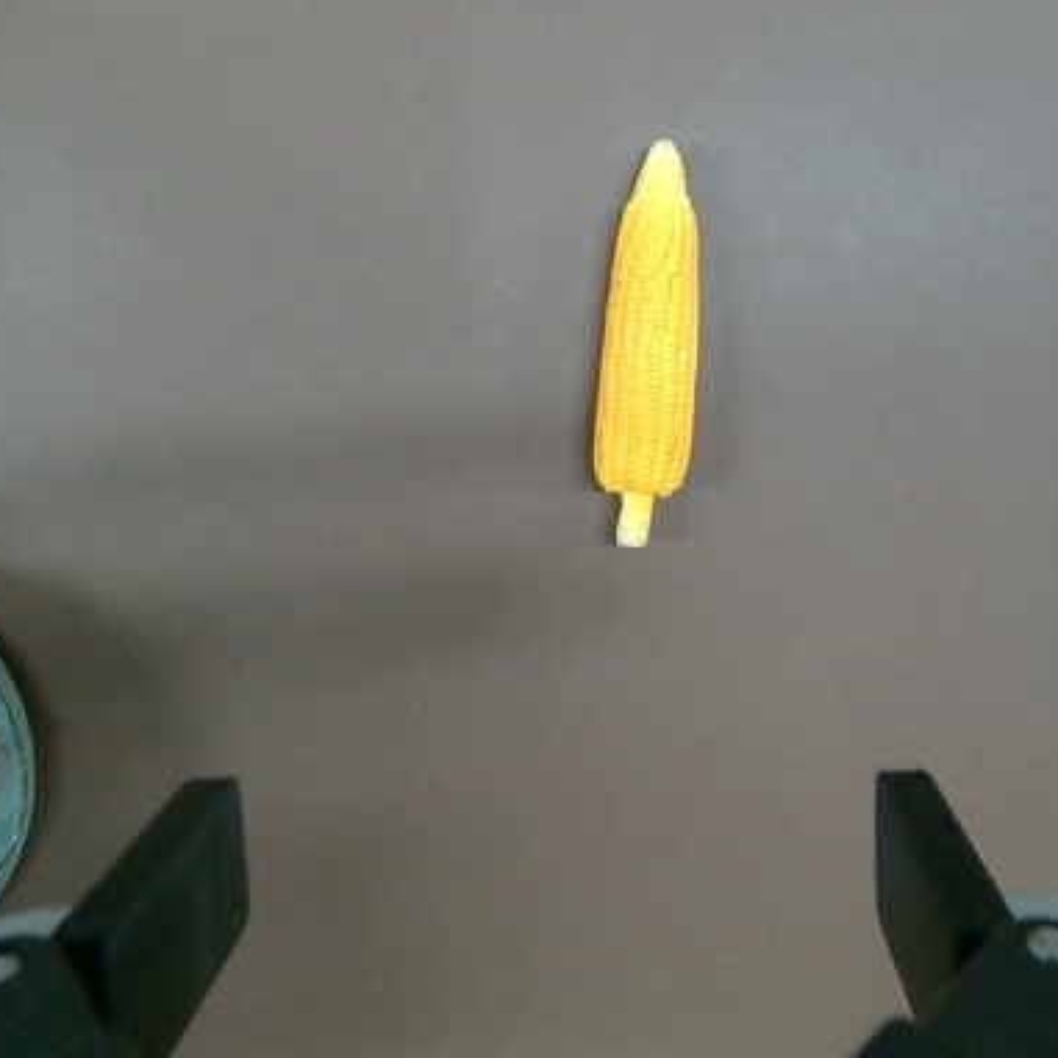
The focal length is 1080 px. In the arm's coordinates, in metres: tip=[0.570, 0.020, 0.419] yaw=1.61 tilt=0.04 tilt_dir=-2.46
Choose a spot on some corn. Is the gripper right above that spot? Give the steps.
Corn: pixel (637, 445)
Where the gripper would land: (622, 446)
Gap right in the picture ≈ 0.007 m
Gap up in the picture ≈ 0.000 m
Picture right, in the arm's axes = (cos(yaw), sin(yaw)) = (cos(1.61), sin(1.61)) = (-0.039, 0.999)
Picture up, in the arm's axes = (-sin(yaw), cos(yaw)) = (-0.999, -0.039)
Move = gap right · picture right + gap up · picture up = 0.007 · (-0.039, 0.999) + 0.000 · (-0.999, -0.039) = (0.000, 0.007) m
Target = tip + move = (0.570, 0.020) + (0.000, 0.007) = (0.570, 0.027) m
Distance to move = √(0.000² + 0.007²) = 0.007 m
Lined up (within 0.02 m)? 0.007 < 0.02, so yes
